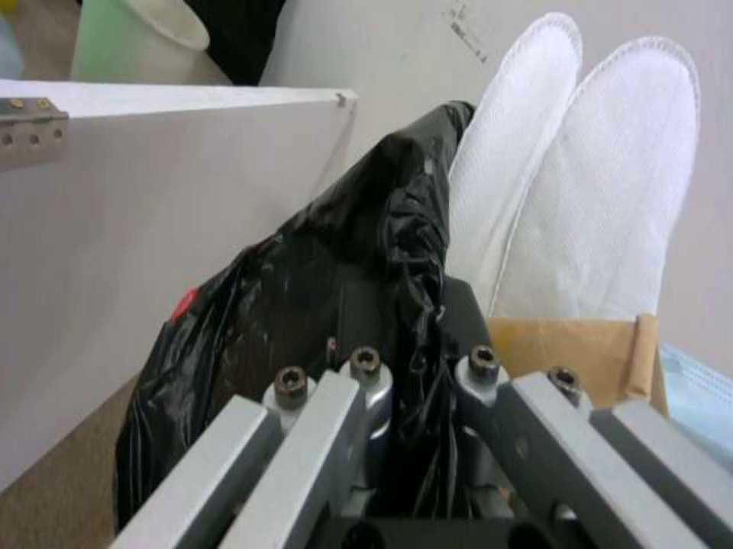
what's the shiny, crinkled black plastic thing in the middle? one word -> bag
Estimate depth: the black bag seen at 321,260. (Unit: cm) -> The camera is separated from the black bag seen at 321,260 by 11.7 cm.
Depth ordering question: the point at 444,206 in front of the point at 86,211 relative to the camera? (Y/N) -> Y
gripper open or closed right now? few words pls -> Partly open
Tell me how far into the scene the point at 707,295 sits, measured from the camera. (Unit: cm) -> The distance between the camera and the point at 707,295 comes out to 91.6 cm.
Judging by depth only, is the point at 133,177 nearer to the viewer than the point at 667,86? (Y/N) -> N
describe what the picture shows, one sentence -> A gripper with silver and black jaws is at a crumpled black plastic bag, with two white rounded fabric pieces and some brown paper or card to the right and a white panel to the left.
